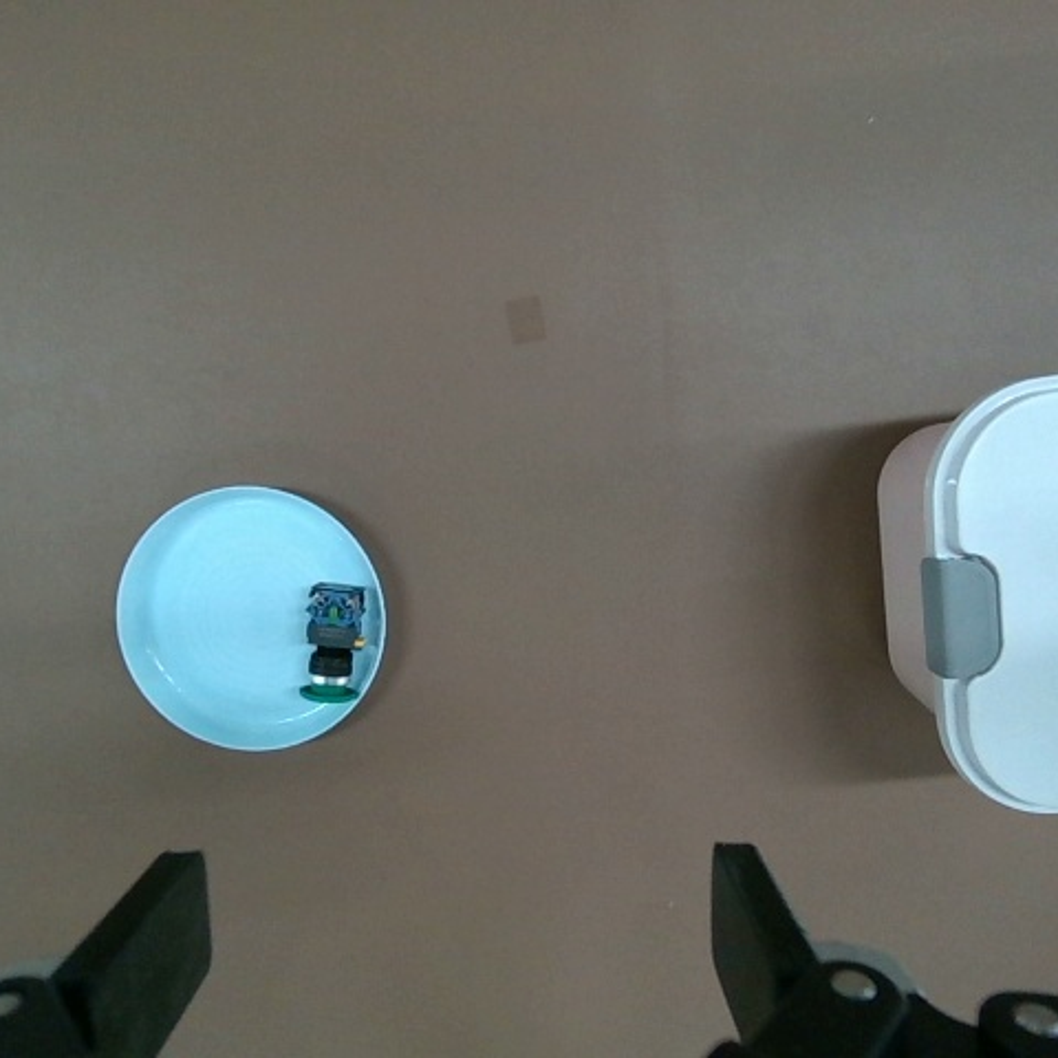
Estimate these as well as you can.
the light blue plate est. width (mm) ... 186
distance camera to the light blue plate (mm) ... 600
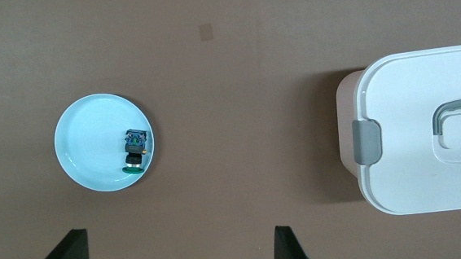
distance camera to the white box (mm) ... 442
